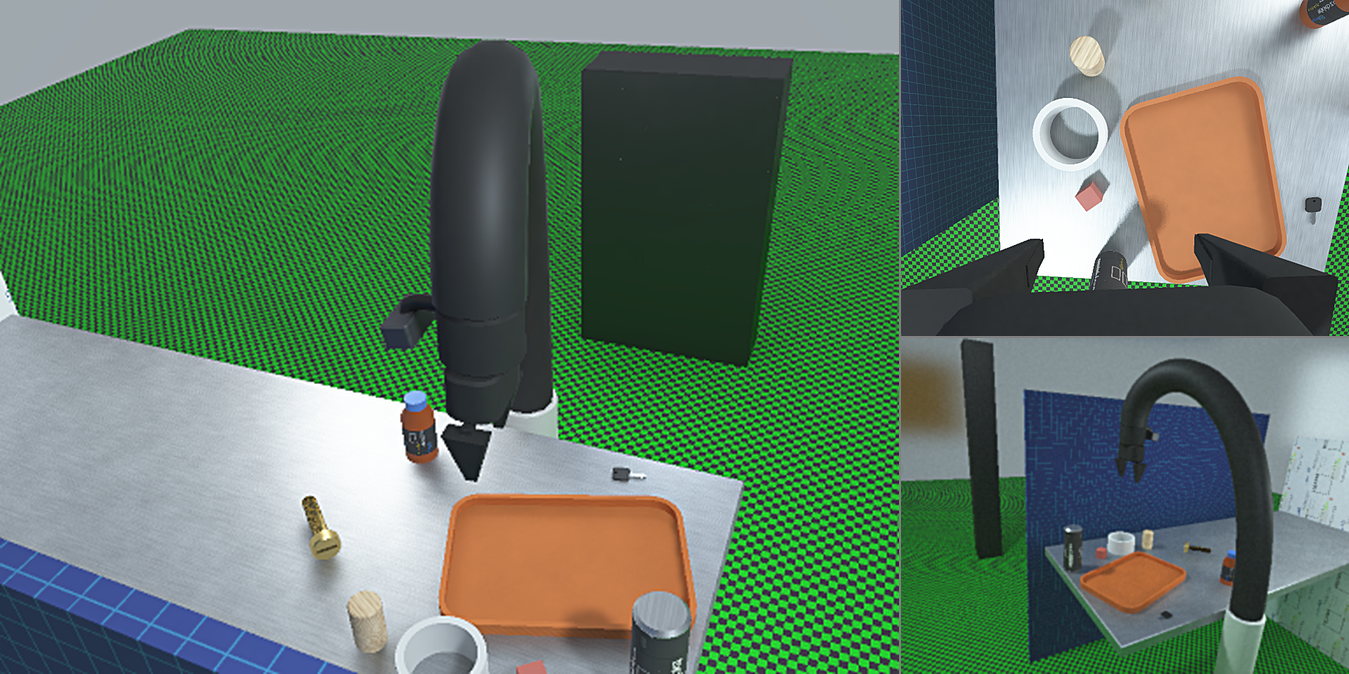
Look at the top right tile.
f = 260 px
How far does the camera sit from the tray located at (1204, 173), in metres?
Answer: Roughly 0.392 metres
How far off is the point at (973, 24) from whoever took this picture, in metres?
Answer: Roughly 0.640 metres
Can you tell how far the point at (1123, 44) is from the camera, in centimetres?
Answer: Roughly 36.1 centimetres
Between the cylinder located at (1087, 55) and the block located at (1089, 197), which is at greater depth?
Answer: The block
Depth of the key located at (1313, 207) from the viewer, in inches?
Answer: Roughly 15.8 inches
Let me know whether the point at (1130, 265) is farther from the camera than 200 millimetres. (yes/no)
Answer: Yes
